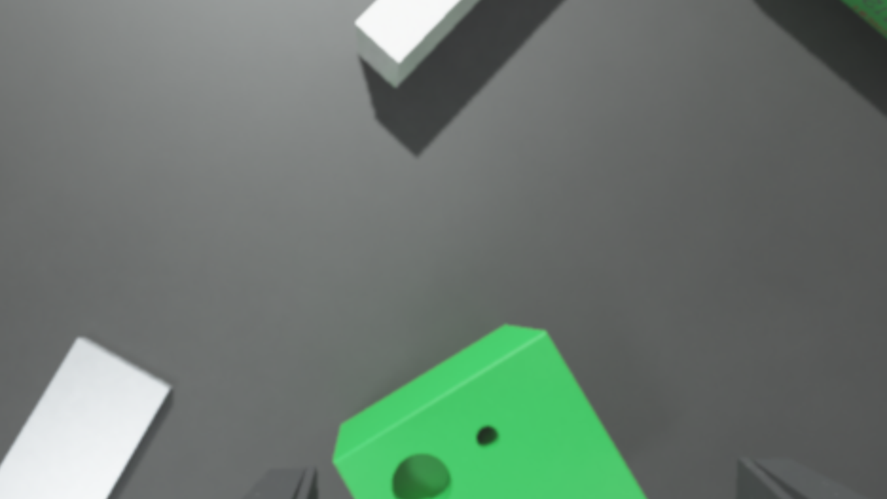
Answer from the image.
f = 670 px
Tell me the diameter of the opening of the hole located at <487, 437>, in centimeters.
0.6
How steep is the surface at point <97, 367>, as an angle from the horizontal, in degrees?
0
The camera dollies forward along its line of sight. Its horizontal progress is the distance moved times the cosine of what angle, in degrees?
82
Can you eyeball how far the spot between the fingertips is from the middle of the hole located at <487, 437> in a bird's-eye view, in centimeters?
0.4
